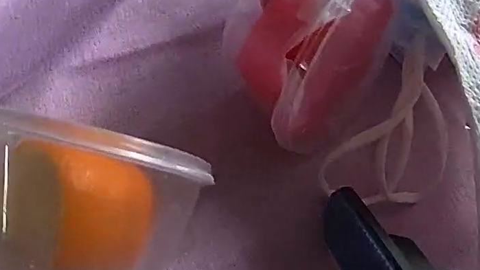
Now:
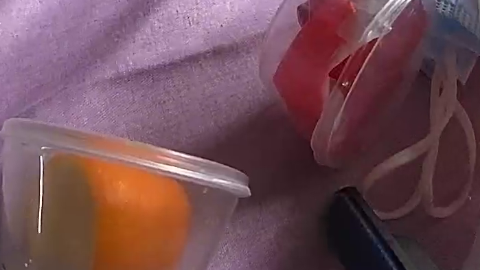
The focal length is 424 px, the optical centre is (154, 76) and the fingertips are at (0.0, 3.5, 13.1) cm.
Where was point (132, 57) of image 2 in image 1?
[98, 46]
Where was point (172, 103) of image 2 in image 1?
[137, 90]
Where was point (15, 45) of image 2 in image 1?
out of view
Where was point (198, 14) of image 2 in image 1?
[163, 2]
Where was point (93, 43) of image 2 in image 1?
[61, 33]
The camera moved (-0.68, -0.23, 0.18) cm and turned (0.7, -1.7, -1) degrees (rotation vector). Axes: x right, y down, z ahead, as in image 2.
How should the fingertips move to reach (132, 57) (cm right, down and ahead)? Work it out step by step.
In image 1: (98, 46)
Lens distortion: small
With the camera's turn undone = (98, 46) rotated by (-0.7, 1.7, 1) degrees = (111, 50)
Shift in x = 111 - 132 = -21 px
Pixels from centre = 111 - 154 = -43 px
Depth = (focal length * move right - pixels from centre * move ahead) / shift = (424 * (-0.68) - (-43) * 0.18) / (-21) = (-288.32 - (-7.74)) / (-21) = -280.58 / (-21) = 13.4 cm
Right of the camera = (x - centre x) * depth / focal length = (132 - 154) * 13.4 / 424 = -0.7 cm
Down from the camera = (y - centre y) * depth / focal length = (57 - 76) * 13.4 / 424 = -0.6 cm
Offset = (right, down, depth) - fingertips = (-0.7, -0.6, 13.4) - (0.0, 3.5, 13.1) = (-0.7, -4.1, 0.3) cm
Would closing now pinch that exact spot? no
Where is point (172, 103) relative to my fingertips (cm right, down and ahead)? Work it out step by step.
In image 1: (137, 90)
Lens distortion: small
With the camera's turn undone = (137, 90) rotated by (-0.7, 1.7, 1) degrees = (149, 95)
Shift in x = 149 - 172 = -23 px
Pixels from centre = 149 - 154 = -5 px
Depth = (focal length * move right - pixels from centre * move ahead) / shift = (424 * (-0.68) - (-5) * 0.18) / (-23) = (-288.32 - (-0.9)) / (-23) = -287.42 / (-23) = 12.5 cm
Right of the camera = (x - centre x) * depth / focal length = (172 - 154) * 12.5 / 424 = 0.5 cm
Down from the camera = (y - centre y) * depth / focal length = (103 - 76) * 12.5 / 424 = 0.8 cm
Offset = (right, down, depth) - fingertips = (0.5, 0.8, 12.5) - (0.0, 3.5, 13.1) = (0.5, -2.7, -0.6) cm
Would closing now pinch that exact spot? no
